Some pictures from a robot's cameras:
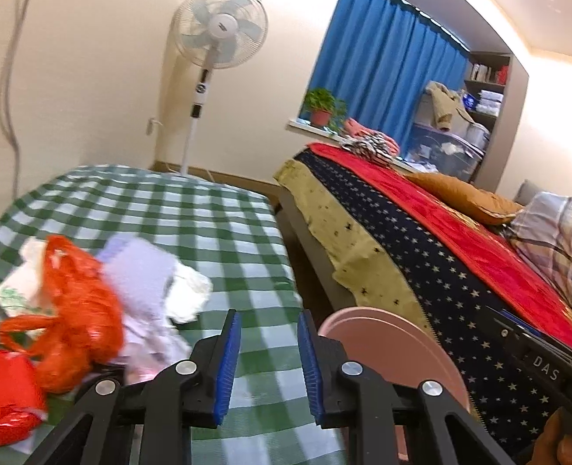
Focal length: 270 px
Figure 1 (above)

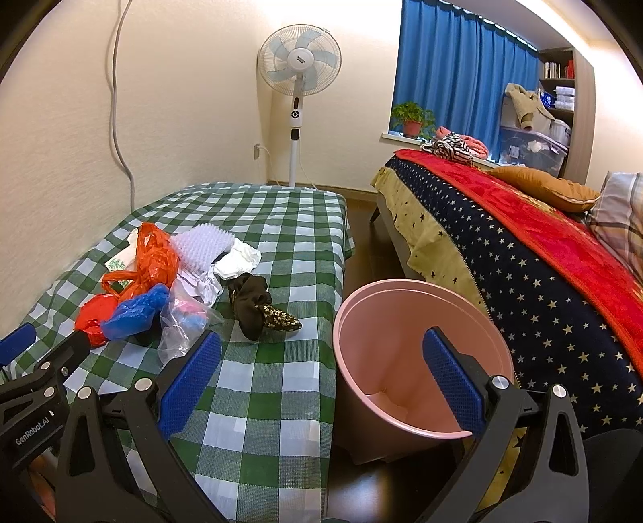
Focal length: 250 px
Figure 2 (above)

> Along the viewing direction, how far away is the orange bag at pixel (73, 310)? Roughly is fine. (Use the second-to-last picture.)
139 millimeters
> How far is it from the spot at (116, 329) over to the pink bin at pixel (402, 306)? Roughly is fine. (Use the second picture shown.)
376 millimeters
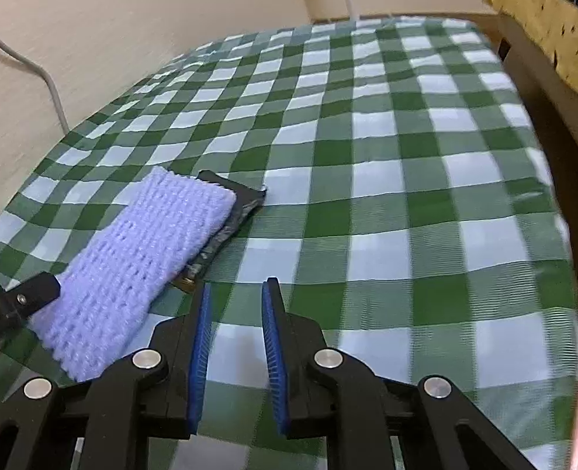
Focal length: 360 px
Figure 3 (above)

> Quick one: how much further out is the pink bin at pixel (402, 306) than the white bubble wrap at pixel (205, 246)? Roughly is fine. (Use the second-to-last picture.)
74 millimeters
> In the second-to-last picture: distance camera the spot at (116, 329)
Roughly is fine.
155 millimeters
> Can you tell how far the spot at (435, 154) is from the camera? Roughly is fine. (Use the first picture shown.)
2076 millimeters
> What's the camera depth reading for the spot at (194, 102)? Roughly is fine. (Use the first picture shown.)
1169 millimeters
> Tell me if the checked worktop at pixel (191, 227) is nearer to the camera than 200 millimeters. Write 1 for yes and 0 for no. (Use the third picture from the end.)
0
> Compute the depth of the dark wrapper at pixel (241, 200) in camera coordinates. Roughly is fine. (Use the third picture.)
218 millimeters
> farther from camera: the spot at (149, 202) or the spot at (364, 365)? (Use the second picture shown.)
the spot at (149, 202)
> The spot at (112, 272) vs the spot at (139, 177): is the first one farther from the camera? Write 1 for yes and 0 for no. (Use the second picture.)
0
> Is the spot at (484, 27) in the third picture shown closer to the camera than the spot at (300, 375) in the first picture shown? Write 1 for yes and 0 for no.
0
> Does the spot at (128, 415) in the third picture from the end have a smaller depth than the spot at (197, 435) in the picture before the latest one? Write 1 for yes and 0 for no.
1
